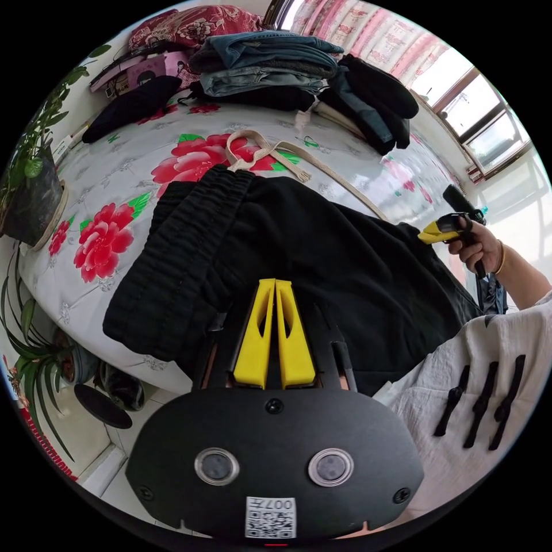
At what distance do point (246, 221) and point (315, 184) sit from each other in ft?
0.479

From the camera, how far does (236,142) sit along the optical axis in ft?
0.668

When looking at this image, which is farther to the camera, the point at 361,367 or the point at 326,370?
the point at 361,367

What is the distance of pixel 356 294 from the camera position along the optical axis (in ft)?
0.547

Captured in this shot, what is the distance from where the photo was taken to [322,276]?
0.532 feet

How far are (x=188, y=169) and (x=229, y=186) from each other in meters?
0.107

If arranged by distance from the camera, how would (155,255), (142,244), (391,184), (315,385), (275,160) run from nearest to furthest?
(315,385) → (155,255) → (142,244) → (275,160) → (391,184)

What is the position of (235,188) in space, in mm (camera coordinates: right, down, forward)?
(-41, -89, 140)

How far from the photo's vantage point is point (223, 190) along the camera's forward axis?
0.450ft

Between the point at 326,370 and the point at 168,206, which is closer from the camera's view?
the point at 326,370

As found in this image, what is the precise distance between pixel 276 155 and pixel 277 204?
137 millimetres

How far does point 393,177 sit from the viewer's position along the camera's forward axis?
306mm

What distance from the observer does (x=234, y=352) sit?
69mm

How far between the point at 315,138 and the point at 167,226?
0.345 m

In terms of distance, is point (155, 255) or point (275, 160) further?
point (275, 160)

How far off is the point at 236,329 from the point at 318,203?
0.492ft

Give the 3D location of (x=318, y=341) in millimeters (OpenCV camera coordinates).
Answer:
(20, 30, 74)

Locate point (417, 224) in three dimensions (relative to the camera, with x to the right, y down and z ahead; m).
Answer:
(0.326, -0.130, 0.280)

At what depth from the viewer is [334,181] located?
23.1cm

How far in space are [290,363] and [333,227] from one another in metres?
0.148

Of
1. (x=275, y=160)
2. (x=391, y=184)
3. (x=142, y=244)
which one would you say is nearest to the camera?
(x=142, y=244)

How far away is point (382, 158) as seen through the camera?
322 mm

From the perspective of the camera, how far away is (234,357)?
6.7cm
